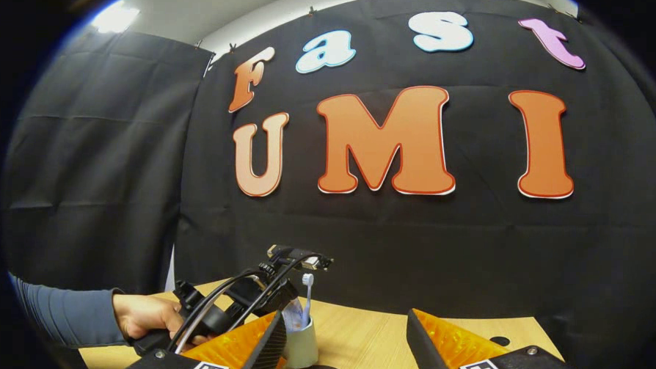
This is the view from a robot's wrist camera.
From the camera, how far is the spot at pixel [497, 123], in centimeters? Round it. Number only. 43
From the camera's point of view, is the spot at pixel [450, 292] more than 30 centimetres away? yes
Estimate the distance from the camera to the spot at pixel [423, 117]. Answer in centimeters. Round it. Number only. 51
